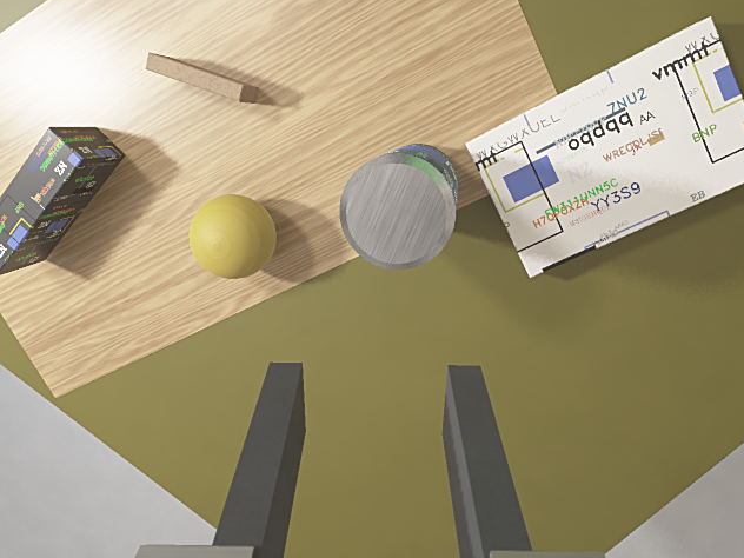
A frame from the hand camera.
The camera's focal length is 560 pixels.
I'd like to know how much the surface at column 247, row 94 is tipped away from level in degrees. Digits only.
89

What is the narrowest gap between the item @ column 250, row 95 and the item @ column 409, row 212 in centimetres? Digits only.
9.6

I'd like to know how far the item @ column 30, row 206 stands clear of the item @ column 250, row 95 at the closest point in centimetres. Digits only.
6.6

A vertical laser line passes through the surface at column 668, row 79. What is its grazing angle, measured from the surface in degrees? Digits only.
90

